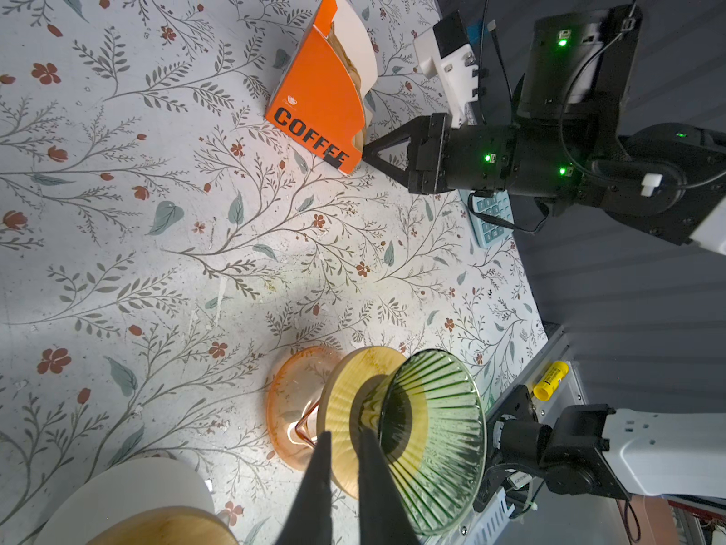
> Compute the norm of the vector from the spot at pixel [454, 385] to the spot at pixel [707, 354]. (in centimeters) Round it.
56 cm
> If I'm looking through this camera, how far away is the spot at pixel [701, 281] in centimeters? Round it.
50 cm
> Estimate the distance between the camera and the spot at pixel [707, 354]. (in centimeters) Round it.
51 cm
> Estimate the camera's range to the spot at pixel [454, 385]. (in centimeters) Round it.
22 cm
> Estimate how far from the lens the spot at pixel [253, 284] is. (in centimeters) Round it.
29 cm
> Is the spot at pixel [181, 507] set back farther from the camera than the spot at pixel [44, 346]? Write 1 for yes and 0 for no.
0
